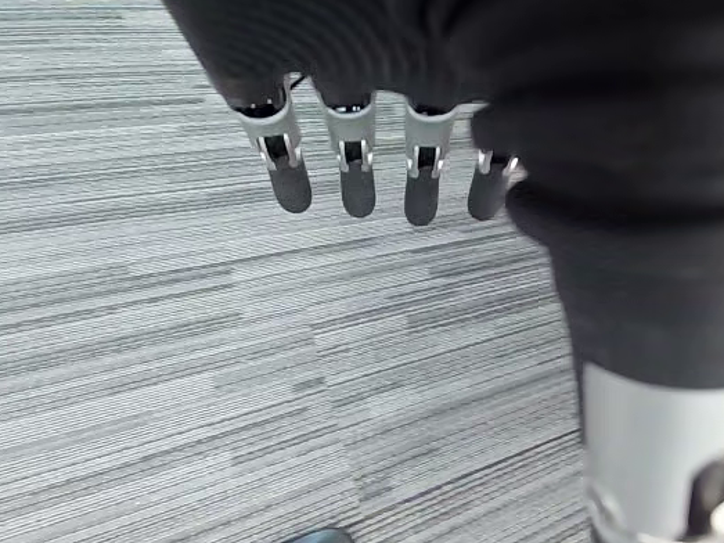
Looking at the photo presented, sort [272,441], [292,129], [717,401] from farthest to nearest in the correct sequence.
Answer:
[272,441] > [292,129] > [717,401]

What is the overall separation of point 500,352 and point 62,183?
60.0 cm

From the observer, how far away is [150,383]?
0.477 metres

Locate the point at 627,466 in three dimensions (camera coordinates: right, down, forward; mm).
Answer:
(43, 32, 68)

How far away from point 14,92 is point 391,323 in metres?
0.588

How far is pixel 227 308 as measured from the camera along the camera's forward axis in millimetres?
529

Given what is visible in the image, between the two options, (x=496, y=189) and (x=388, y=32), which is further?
(x=496, y=189)

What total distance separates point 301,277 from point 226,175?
0.600 ft

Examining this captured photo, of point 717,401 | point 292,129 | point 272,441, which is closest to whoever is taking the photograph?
point 717,401

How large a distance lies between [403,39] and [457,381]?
0.518 meters

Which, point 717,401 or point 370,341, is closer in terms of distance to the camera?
point 717,401

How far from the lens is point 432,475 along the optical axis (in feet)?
1.600

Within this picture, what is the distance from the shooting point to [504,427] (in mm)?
530

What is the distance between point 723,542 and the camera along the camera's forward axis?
6.8 cm

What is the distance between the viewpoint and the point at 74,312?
0.495 m

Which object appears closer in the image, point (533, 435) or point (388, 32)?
point (388, 32)

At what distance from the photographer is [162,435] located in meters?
0.457

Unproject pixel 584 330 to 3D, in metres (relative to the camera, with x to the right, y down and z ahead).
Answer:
(0.035, 0.009, 0.067)

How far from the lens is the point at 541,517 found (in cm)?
49.0

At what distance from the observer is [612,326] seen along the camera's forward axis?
0.204ft

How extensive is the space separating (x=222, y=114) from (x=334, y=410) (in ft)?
1.511

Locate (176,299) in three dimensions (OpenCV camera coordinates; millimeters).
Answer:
(-221, 35, 521)

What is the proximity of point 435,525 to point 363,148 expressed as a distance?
1.484ft
